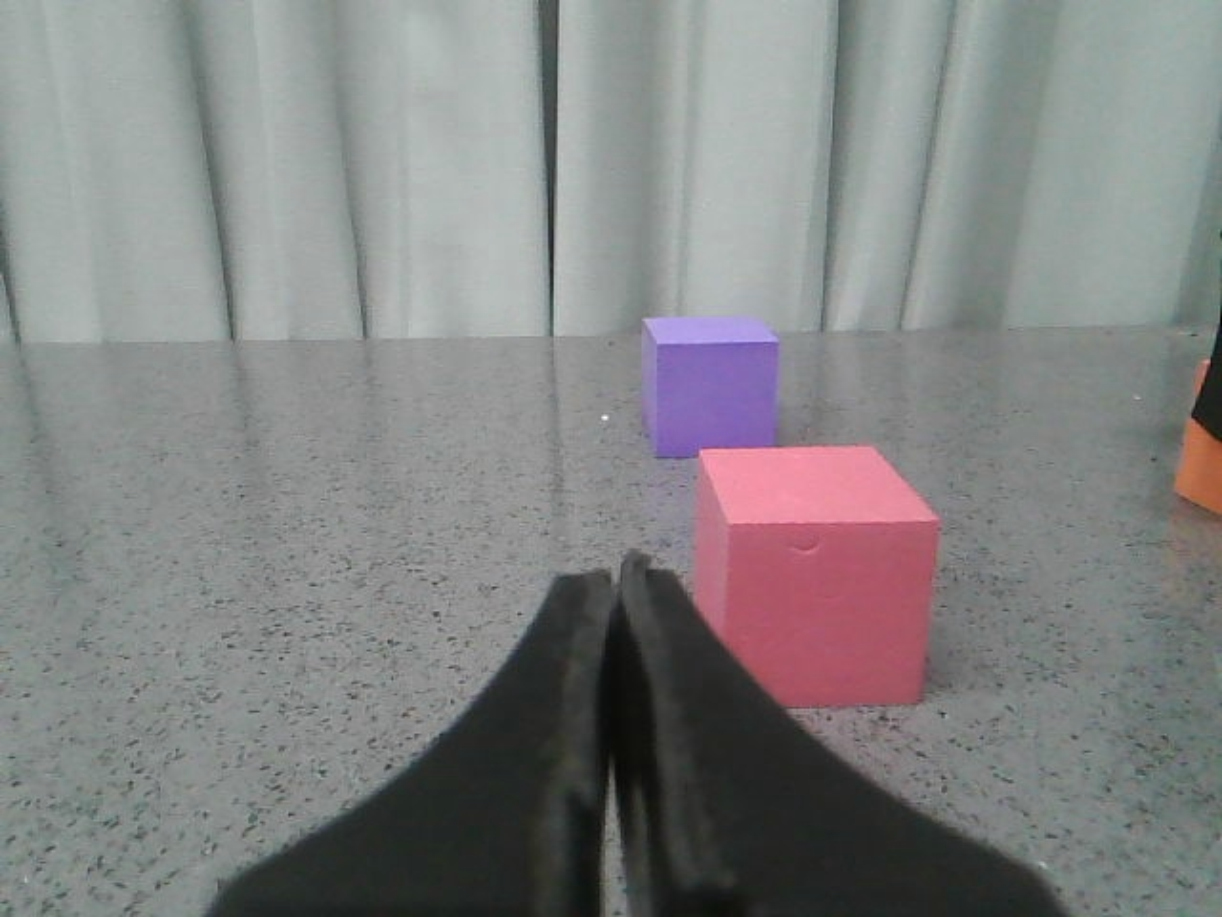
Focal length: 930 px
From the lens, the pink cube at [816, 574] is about 26.3 centimeters away.
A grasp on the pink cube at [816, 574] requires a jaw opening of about 7.7 centimeters.
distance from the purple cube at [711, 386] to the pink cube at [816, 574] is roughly 21.1 centimeters
